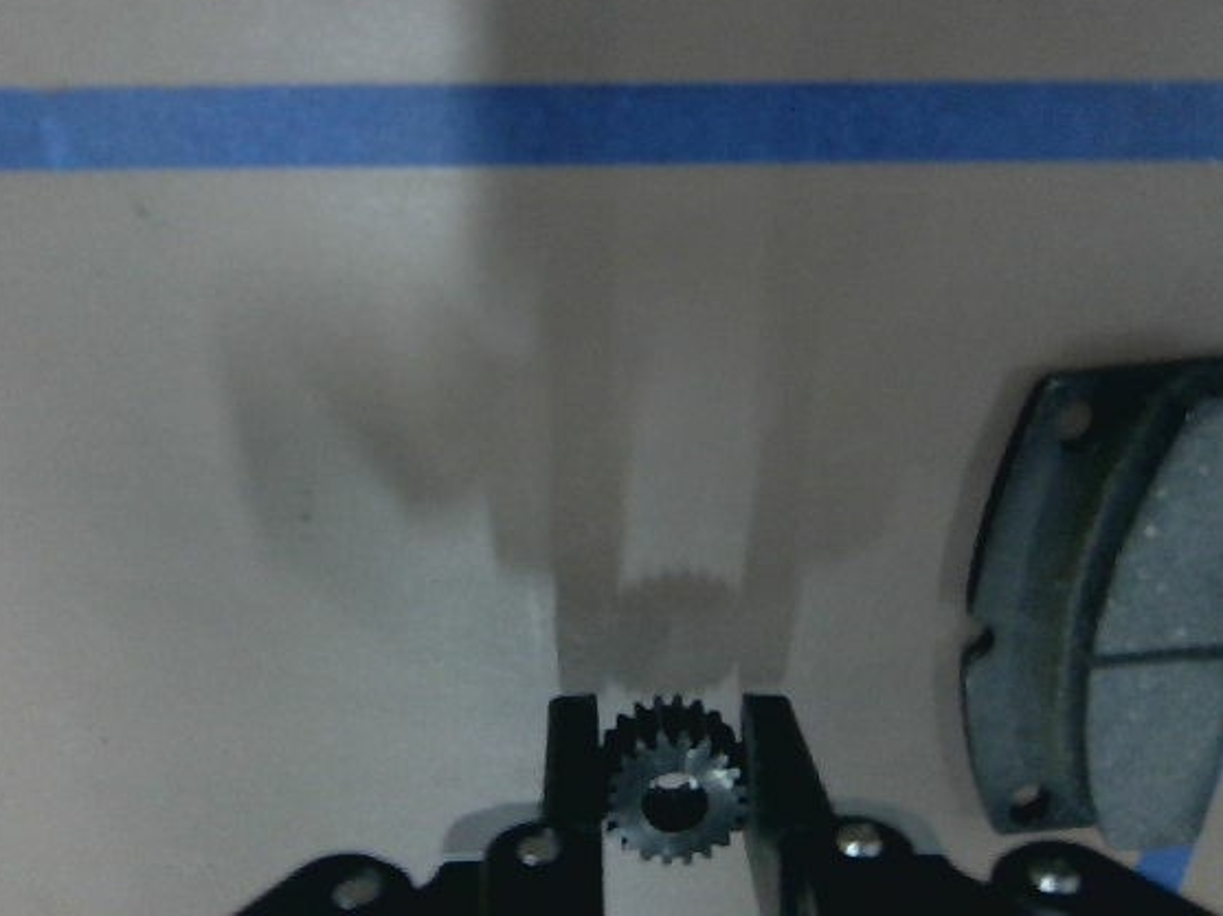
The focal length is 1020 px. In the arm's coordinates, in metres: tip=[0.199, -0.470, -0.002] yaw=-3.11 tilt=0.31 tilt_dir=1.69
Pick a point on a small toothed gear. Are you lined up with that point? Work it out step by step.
Small toothed gear: pixel (668, 805)
Where the gripper would land: (668, 758)
Gap right in the image: about -0.001 m
Gap up in the image: about 0.002 m
Image right, in the arm's axes = (cos(yaw), sin(yaw)) = (cos(-3.11), sin(-3.11)) = (-1.000, -0.032)
Image up, in the arm's axes = (-sin(yaw), cos(yaw)) = (0.032, -1.000)
Move = gap right * image right + gap up * image up = -0.001 * (-1.000, -0.032) + 0.002 * (0.032, -1.000) = (0.001, -0.002) m
Goal = tip + move = (0.199, -0.470) + (0.001, -0.002) = (0.200, -0.472) m
Distance to move = sqrt(0.001^2 + (-0.002)^2) = 0.002 m
Lined up (within 0.02 m)? 0.002 < 0.02, so yes
